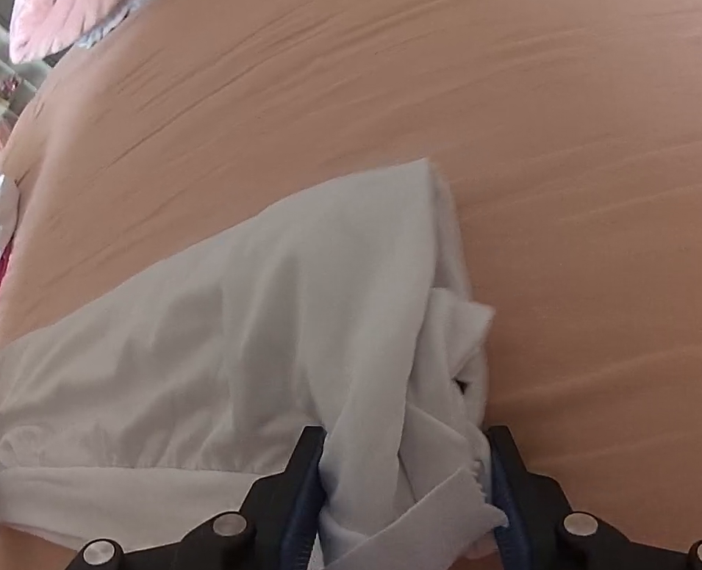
Camera distance of the pink bed sheet @ x=670, y=141?
[a] 43.3 centimeters [b] 12.5 centimeters [c] 28.6 centimeters [d] 18.9 centimeters
[b]

Please compute the straight-line distance between the pink bed sheet @ x=670, y=141 and the spot at pixel x=193, y=214.
[a] 15.0 centimeters [b] 22.5 centimeters [c] 10.0 centimeters [d] 6.7 centimeters
[b]

Which of the white garment @ x=236, y=339 or the spot at pixel x=378, y=520 is the shorter distance from the camera?
[a] the spot at pixel x=378, y=520 [b] the white garment @ x=236, y=339
[a]

What depth would a depth sensor at the camera report for the spot at pixel x=571, y=360?
[a] 17.8 centimeters [b] 7.6 centimeters [c] 11.6 centimeters [d] 27.2 centimeters
[c]

what depth is the spot at pixel x=405, y=299 at
[a] 36.0 centimeters [b] 13.1 centimeters [c] 21.7 centimeters
[b]

So how far away from us is the spot at pixel x=193, y=214 in this picture?
[a] 49.7 centimeters [b] 23.7 centimeters [c] 11.3 centimeters [d] 104.4 centimeters
[b]

Kindly provide the distance between the spot at pixel x=378, y=520 and the white garment @ x=236, y=339.
[a] 0.9 centimeters [b] 4.1 centimeters [c] 8.6 centimeters [d] 2.0 centimeters
[c]

